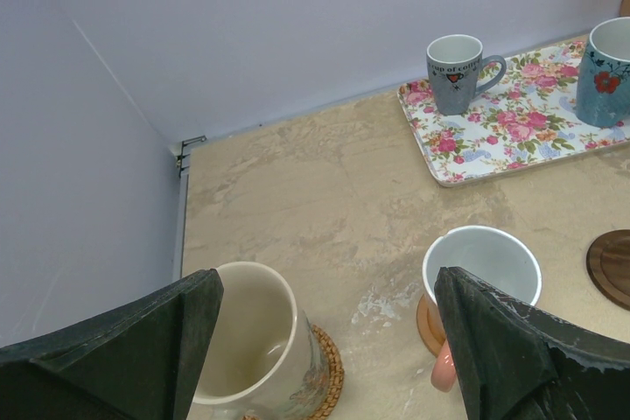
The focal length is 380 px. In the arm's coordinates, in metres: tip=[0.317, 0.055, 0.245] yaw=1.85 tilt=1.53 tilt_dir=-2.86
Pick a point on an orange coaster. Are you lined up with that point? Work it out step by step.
Orange coaster: at (430, 339)
Going straight down, the gripper lands at: (390, 412)
Offset right in the image ≈ 0.041 m
Offset up in the image ≈ 0.059 m
Image right, in the arm's axes = (cos(yaw), sin(yaw)) = (cos(1.85), sin(1.85)) = (-0.276, 0.961)
Image up, in the arm's axes = (-sin(yaw), cos(yaw)) = (-0.961, -0.276)
Move = offset right × image right + offset up × image up = 0.041 × (-0.276, 0.961) + 0.059 × (-0.961, -0.276) = (-0.068, 0.023) m
New position = tip + move = (0.317, 0.055) + (-0.068, 0.023) = (0.249, 0.078) m
Length of the move = √((-0.068)² + 0.023²) = 0.072 m
Lined up (within 0.02 m)? 0.072 ≥ 0.02, so no
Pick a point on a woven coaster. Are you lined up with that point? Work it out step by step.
Woven coaster: at (337, 380)
Going straight down, the gripper lands at: (390, 412)
Offset right in the image ≈ -0.046 m
Offset up in the image ≈ 0.028 m
Image right, in the arm's axes = (cos(yaw), sin(yaw)) = (cos(1.85), sin(1.85)) = (-0.276, 0.961)
Image up, in the arm's axes = (-sin(yaw), cos(yaw)) = (-0.961, -0.276)
Move = offset right × image right + offset up × image up = -0.046 × (-0.276, 0.961) + 0.028 × (-0.961, -0.276) = (-0.014, -0.052) m
New position = tip + move = (0.317, 0.055) + (-0.014, -0.052) = (0.303, 0.003) m
Length of the move = √((-0.014)² + (-0.052)²) = 0.054 m
Lined up (within 0.02 m)? 0.054 ≥ 0.02, so no
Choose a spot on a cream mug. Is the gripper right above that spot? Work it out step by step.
Cream mug: at (265, 359)
Going straight down, the gripper lands at: (390, 412)
Offset right in the image ≈ -0.112 m
Offset up in the image ≈ 0.046 m
Image right, in the arm's axes = (cos(yaw), sin(yaw)) = (cos(1.85), sin(1.85)) = (-0.276, 0.961)
Image up, in the arm's axes = (-sin(yaw), cos(yaw)) = (-0.961, -0.276)
Move = offset right × image right + offset up × image up = -0.112 × (-0.276, 0.961) + 0.046 × (-0.961, -0.276) = (-0.013, -0.120) m
New position = tip + move = (0.317, 0.055) + (-0.013, -0.120) = (0.304, -0.065) m
Length of the move = √((-0.013)² + (-0.120)²) = 0.121 m
Lined up (within 0.02 m)? 0.121 ≥ 0.02, so no
